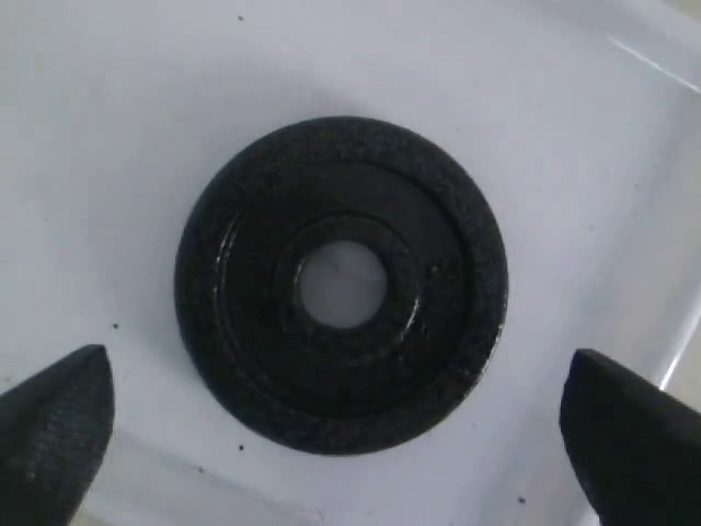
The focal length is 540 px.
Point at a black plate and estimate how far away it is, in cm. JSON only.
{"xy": [341, 283], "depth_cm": 16.1}
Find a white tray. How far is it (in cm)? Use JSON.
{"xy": [131, 99], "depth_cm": 15.7}
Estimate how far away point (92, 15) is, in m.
0.15
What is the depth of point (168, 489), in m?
0.16
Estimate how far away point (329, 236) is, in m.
0.15
